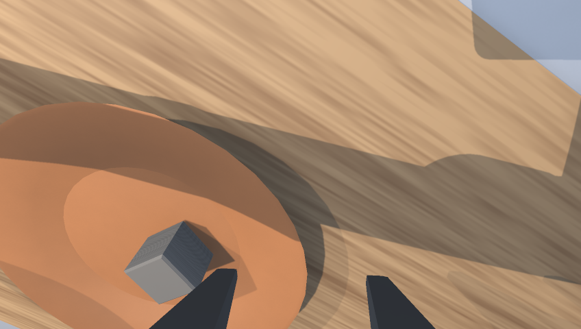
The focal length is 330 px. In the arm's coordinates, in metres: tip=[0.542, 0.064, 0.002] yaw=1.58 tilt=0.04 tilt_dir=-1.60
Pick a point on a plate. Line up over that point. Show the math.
Plate: pixel (127, 195)
Where the gripper would land: (313, 161)
Offset right in the image ≈ -0.118 m
Offset up in the image ≈ -0.028 m
Image right, in the arm's axes = (cos(yaw), sin(yaw)) = (cos(1.58), sin(1.58)) = (-0.009, 1.000)
Image up, in the arm's axes = (-sin(yaw), cos(yaw)) = (-1.000, -0.009)
Move = offset right * image right + offset up * image up = -0.118 * (-0.009, 1.000) + (-0.028) * (-1.000, -0.009) = (0.029, -0.118) m
Target = tip + move = (0.542, 0.064) + (0.029, -0.118) = (0.571, -0.054) m
Length of the move = sqrt(0.029^2 + (-0.118)^2) = 0.122 m
Lined up before the move (within 0.02 m)? 0.122 >= 0.02, so no
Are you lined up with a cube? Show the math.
Cube: pixel (170, 263)
Where the gripper would land: (313, 161)
Offset right in the image ≈ -0.079 m
Offset up in the image ≈ -0.051 m
Image right, in the arm's axes = (cos(yaw), sin(yaw)) = (cos(1.58), sin(1.58)) = (-0.009, 1.000)
Image up, in the arm's axes = (-sin(yaw), cos(yaw)) = (-1.000, -0.009)
Move = offset right * image right + offset up * image up = -0.079 * (-0.009, 1.000) + (-0.051) * (-1.000, -0.009) = (0.052, -0.079) m
Target = tip + move = (0.542, 0.064) + (0.052, -0.079) = (0.594, -0.015) m
Length of the move = sqrt(0.052^2 + (-0.079)^2) = 0.095 m
Lined up (within 0.02 m)? 0.095 >= 0.02, so no
